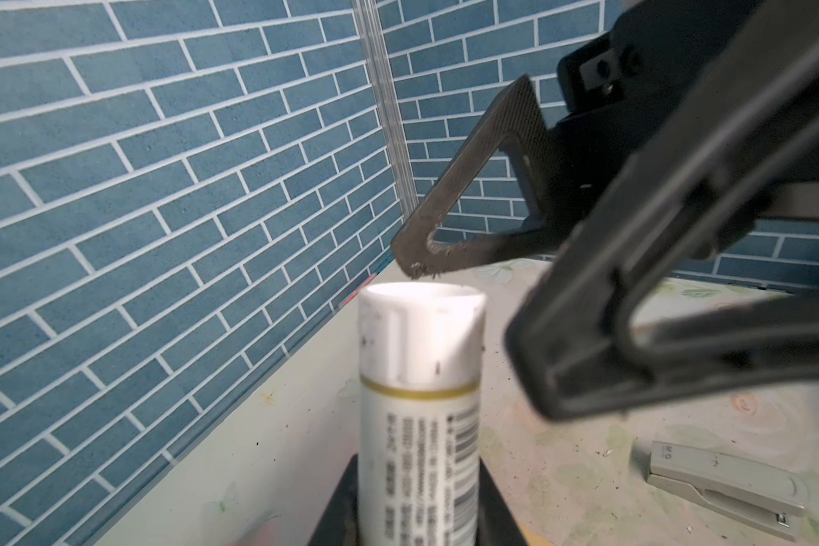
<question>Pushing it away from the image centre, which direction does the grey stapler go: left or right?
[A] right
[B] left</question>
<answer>A</answer>
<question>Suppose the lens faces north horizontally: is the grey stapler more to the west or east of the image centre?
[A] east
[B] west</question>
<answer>A</answer>
